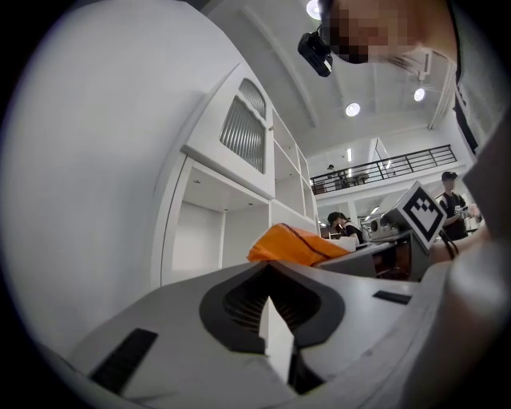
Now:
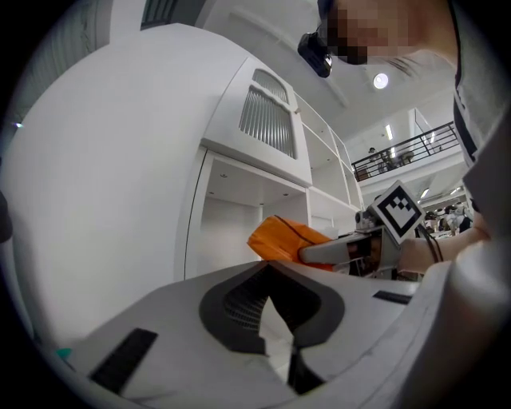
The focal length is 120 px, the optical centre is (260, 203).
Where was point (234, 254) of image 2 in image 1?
[197, 258]
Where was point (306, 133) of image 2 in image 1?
[276, 149]
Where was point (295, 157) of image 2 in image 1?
[263, 172]
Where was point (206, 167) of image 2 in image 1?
[184, 174]
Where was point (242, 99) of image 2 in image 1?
[226, 109]
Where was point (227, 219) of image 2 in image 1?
[192, 222]
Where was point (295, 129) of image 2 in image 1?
[267, 145]
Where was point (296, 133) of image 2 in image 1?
[267, 149]
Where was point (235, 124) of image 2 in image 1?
[215, 134]
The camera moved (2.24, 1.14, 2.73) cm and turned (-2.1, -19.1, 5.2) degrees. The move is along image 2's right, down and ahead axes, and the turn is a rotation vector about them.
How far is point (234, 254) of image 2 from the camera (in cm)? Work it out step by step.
Match in image 1: (197, 258)
Lens distortion: too large to triangulate
Depth by eye ≈ 39.8 cm
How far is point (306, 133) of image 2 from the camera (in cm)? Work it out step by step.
Match in image 1: (276, 149)
Lens distortion: too large to triangulate
Depth by eye ≈ 51.4 cm
